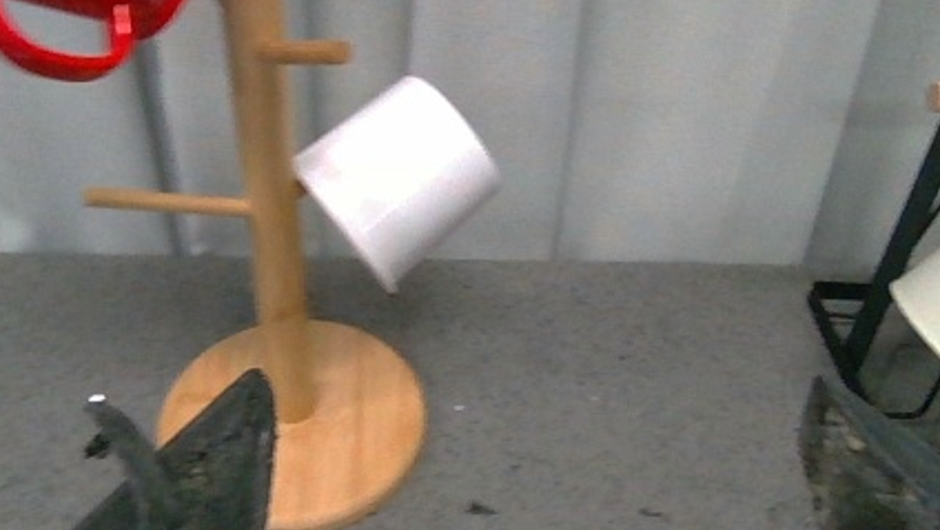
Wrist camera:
**Question:** Measure the width of the cup @ (400, 171) from the image.
Options: 33 centimetres | 7 centimetres | 20 centimetres | 11 centimetres
**Answer:** 7 centimetres

**Question:** At what distance from the camera does the cup @ (400, 171) appear?
Options: 24 centimetres | 35 centimetres | 11 centimetres | 16 centimetres
**Answer:** 35 centimetres

